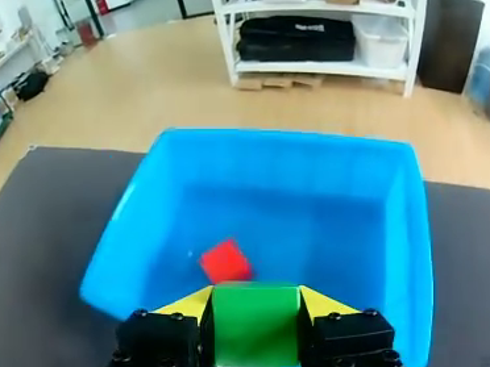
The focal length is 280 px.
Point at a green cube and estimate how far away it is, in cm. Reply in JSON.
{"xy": [256, 315], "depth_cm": 9.4}
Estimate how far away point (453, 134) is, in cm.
125.6
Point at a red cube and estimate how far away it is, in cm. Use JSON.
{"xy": [223, 262], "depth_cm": 20.5}
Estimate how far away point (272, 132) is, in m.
0.227
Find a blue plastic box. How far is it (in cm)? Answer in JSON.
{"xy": [323, 209], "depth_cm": 25.9}
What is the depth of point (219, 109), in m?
1.584
